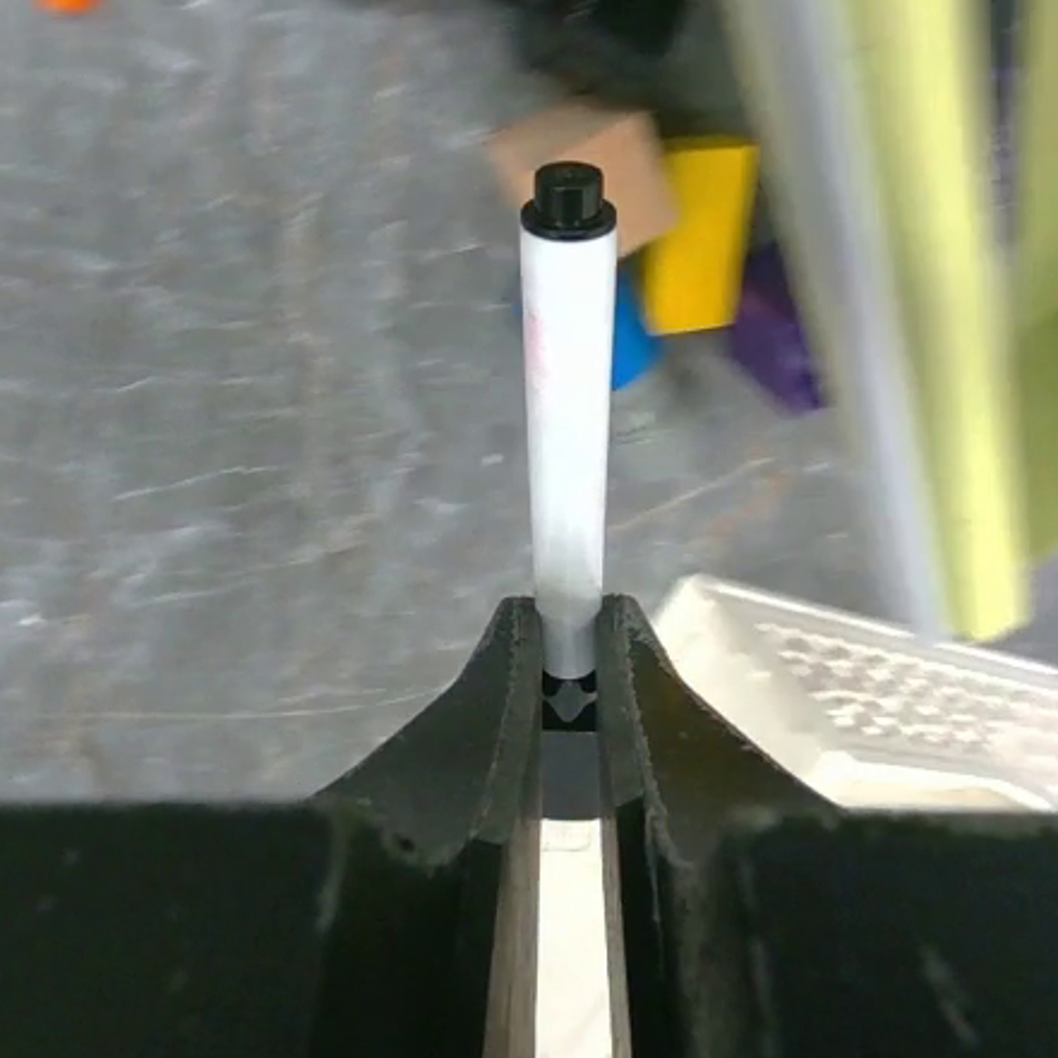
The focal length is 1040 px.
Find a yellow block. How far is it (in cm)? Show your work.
Pixel: (689, 286)
Edges: (682, 331), (714, 137)
Apparent size = √((714 − 682)² + (331 − 137)²) = 197 px
Actual size ≈ 5.1 cm
Depth = focal length × actual size ÷ apparent size = 1040 × 5.1 ÷ 197 = 26.9 cm
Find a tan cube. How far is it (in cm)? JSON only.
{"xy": [598, 135], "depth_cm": 22.7}
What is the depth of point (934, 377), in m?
0.15
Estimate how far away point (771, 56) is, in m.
0.13
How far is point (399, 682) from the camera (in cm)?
33.6
